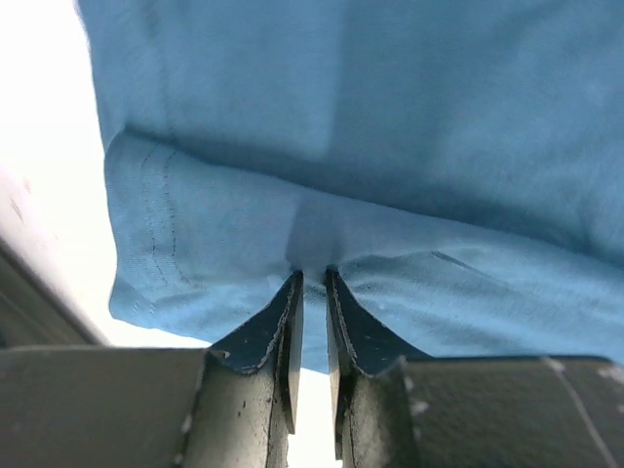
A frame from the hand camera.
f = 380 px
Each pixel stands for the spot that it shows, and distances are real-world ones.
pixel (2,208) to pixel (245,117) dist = 0.13 m
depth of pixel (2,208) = 0.17 m
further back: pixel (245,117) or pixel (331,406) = pixel (331,406)
